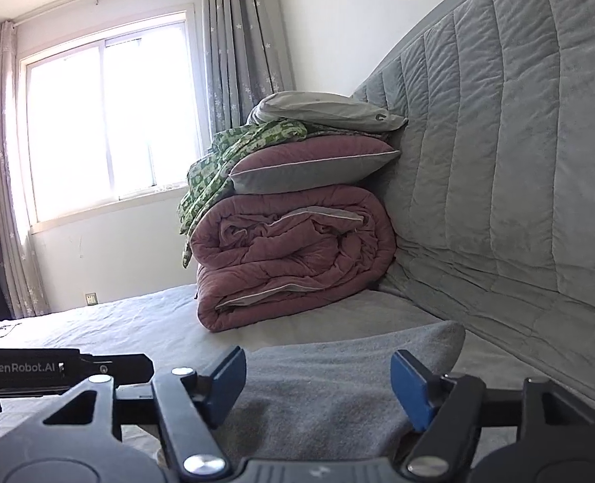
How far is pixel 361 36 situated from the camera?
1318 millimetres

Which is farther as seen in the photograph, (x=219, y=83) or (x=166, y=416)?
(x=219, y=83)

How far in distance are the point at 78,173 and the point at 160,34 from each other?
121.7 cm

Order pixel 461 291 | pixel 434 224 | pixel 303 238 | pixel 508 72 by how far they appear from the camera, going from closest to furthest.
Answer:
pixel 508 72
pixel 461 291
pixel 434 224
pixel 303 238

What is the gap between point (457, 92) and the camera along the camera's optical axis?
690mm

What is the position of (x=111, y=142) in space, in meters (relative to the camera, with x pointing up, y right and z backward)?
(0.741, -1.367, -2.507)

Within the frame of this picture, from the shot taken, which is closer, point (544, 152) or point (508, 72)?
point (544, 152)

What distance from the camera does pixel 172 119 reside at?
2.58 metres

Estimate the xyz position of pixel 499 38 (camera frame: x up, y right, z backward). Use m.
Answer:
(0.367, 0.350, -0.535)

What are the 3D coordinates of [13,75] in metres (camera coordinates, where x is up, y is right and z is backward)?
(1.329, -2.224, -2.146)

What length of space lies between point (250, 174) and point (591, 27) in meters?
0.74

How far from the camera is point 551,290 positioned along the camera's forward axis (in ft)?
1.45

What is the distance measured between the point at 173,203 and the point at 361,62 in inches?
64.44

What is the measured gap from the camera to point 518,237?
496 mm

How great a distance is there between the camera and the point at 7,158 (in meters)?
2.10

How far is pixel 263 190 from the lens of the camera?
0.92m

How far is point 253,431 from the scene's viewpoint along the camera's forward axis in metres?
0.18

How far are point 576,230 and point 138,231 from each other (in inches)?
99.71

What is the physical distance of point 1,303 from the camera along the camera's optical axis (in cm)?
213.8

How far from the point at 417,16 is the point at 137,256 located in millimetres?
2235

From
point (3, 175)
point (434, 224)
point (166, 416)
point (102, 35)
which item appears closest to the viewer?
point (166, 416)

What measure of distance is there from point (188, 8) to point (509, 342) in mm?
2913

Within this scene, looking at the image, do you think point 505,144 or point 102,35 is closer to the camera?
point 505,144
